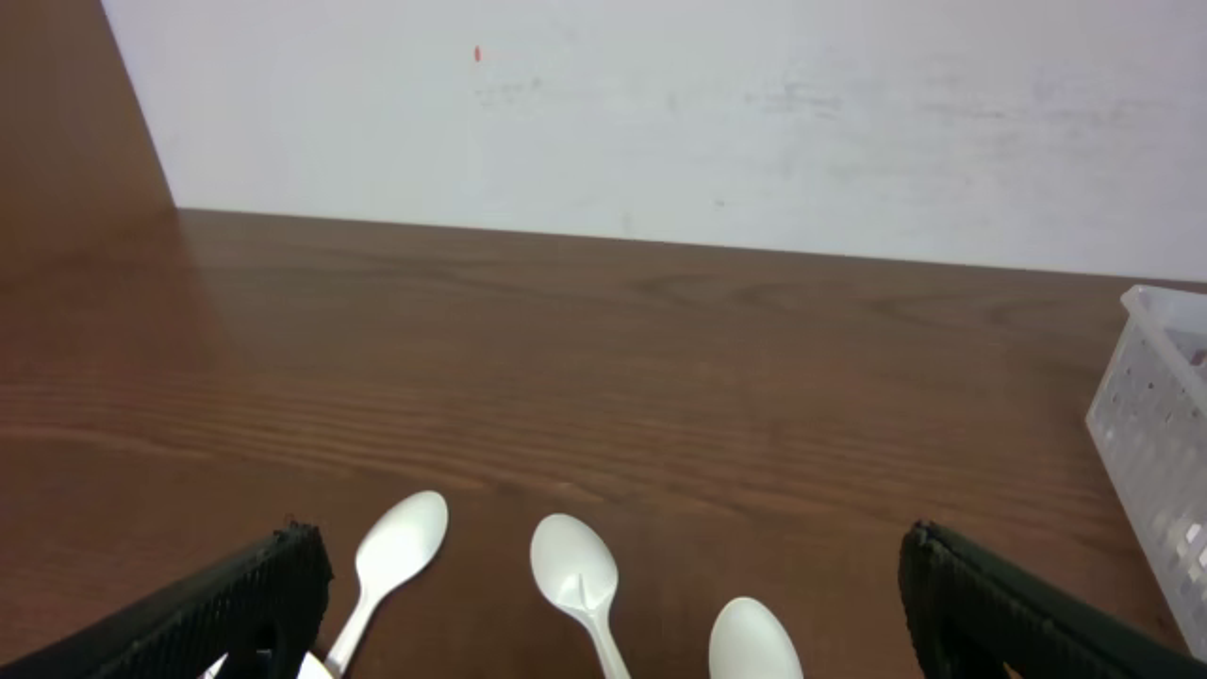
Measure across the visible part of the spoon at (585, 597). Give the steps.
Physical size ≈ 2.9 cm
Edges: (566, 612), (617, 573)
Size in pixels = sqrt((617 - 566)^2 + (612 - 573)^2) = 64 px
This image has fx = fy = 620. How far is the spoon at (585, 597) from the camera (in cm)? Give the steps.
Depth = focal length * physical size / size in pixels = 620 * 2.9 / 64 = 28.1 cm
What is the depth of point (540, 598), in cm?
27.1
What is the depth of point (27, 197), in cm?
51.1
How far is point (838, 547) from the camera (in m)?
0.301
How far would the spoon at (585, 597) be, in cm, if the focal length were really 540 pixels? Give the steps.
Depth = focal length * physical size / size in pixels = 540 * 2.9 / 64 = 24.5 cm
